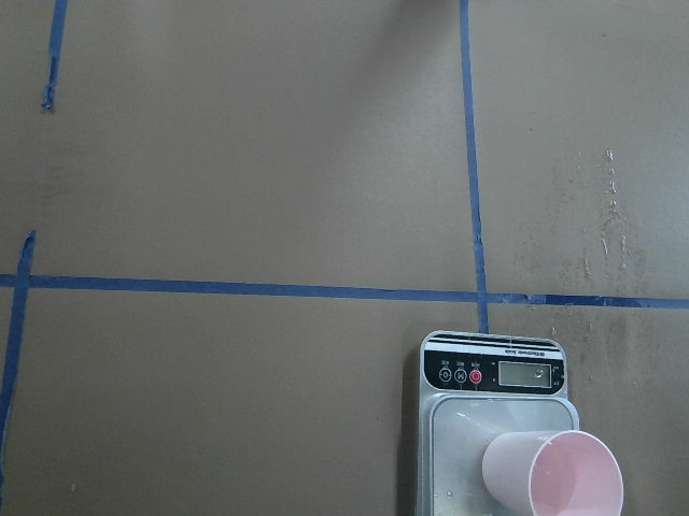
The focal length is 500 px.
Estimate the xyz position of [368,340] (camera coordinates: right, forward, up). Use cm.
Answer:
(2.1, 45.3, -7.2)

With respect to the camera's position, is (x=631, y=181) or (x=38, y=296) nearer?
(x=38, y=296)

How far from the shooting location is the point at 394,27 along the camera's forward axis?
52.8cm

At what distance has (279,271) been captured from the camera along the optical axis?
17.54 inches

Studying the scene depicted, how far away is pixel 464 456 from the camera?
421 millimetres

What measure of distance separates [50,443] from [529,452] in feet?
1.17

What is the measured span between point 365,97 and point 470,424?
0.33m

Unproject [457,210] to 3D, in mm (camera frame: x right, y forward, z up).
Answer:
(112, 503, 51)

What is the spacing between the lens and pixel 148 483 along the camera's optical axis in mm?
387

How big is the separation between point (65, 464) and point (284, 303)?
0.678 ft

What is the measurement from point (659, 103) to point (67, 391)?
2.277ft

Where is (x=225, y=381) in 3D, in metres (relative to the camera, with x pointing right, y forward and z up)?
(-0.099, 0.416, -0.100)

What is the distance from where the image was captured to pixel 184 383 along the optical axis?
1.338ft

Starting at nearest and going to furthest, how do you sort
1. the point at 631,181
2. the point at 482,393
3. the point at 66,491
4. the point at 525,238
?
the point at 66,491
the point at 482,393
the point at 525,238
the point at 631,181

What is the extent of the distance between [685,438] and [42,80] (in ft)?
2.32

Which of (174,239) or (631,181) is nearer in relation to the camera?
(174,239)

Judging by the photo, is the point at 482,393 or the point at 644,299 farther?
the point at 644,299

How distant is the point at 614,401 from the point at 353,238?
0.31m

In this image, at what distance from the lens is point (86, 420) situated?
1.265 ft

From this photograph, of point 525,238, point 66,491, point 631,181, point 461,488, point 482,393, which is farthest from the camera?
point 631,181

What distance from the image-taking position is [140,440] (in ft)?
1.28

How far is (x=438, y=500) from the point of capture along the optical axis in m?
0.41

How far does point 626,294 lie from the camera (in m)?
0.53
